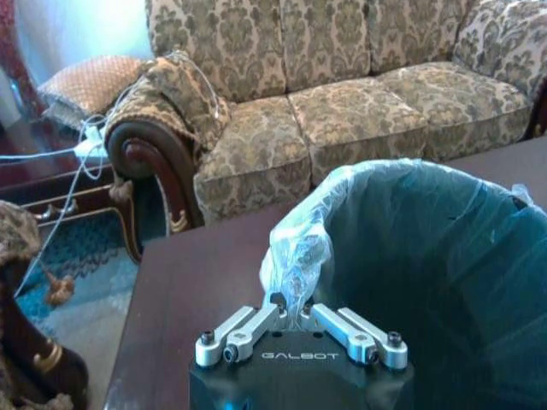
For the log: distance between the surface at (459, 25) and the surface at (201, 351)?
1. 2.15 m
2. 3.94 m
1
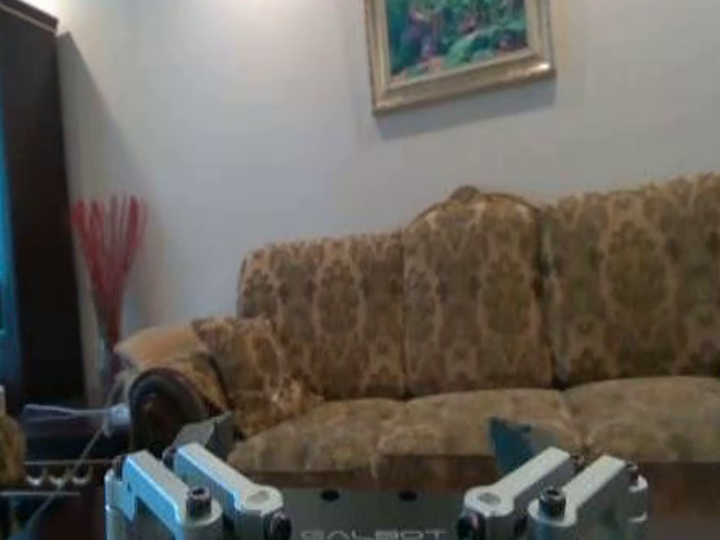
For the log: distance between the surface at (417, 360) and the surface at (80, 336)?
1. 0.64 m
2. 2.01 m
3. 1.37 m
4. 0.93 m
2
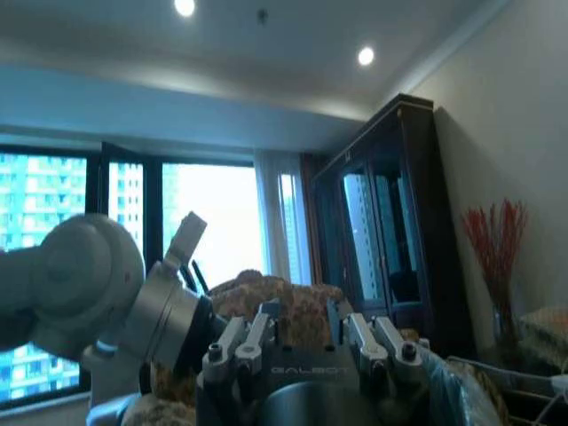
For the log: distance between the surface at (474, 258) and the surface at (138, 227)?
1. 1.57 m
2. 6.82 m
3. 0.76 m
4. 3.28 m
4
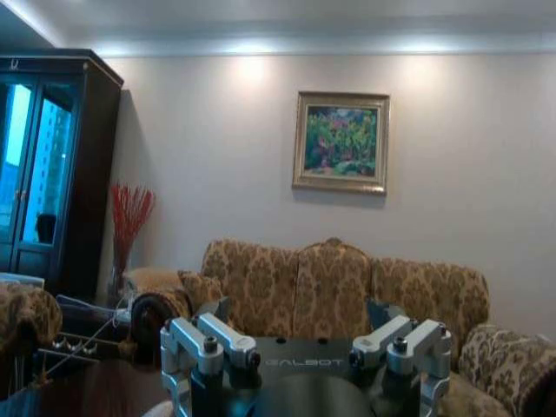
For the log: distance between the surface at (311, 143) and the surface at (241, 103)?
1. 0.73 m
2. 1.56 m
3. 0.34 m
1
